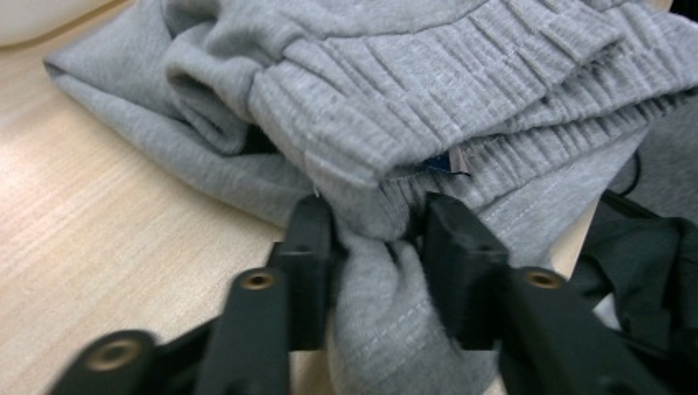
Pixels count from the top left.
Give me the range from the camera to the grey cloth seen at (412, 91). Round it. Answer: about 9 cm
I wonder if point (335, 344) is further away from the camera than point (125, 308). Yes or no? Answer: no
I want the one farther from the camera, point (478, 305) or point (486, 188). Answer: point (486, 188)
distance camera point (488, 329)
Round it. Answer: about 7 cm
Camera-wise, point (504, 37) or point (254, 287), which is closer? Answer: point (254, 287)
what is distance between the grey cloth seen at (412, 91) and point (335, 344)
Round it. Answer: about 6 cm
Kindly provide the distance between point (125, 308) and point (504, 37). Round it. Answer: about 13 cm
Judging from the image, how far is point (486, 188) from point (254, 287)? Round it. Answer: about 7 cm
